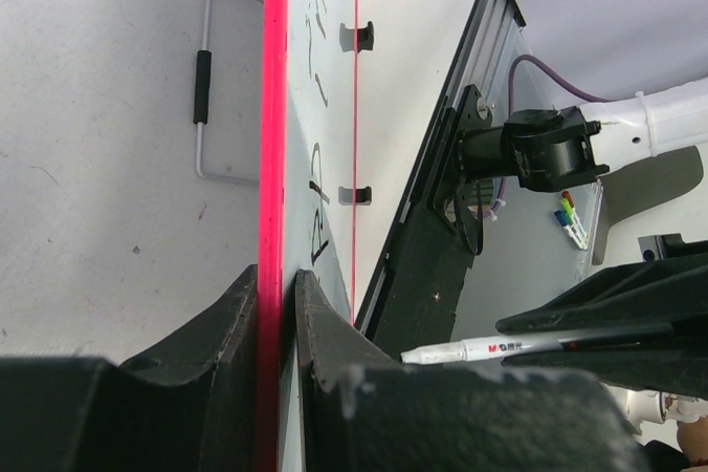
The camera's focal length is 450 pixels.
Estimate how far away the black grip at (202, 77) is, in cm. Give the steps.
Physical size ~ 5.3 cm
Edge pixels: (200, 122), (204, 51)
Size in the image = sqrt((204 - 200)**2 + (122 - 51)**2) = 71 px
Depth = focal length * physical size / size in the image = 450 * 5.3 / 71 = 33.6 cm
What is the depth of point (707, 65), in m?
0.676
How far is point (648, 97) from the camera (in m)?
0.436
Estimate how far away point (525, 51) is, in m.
0.732
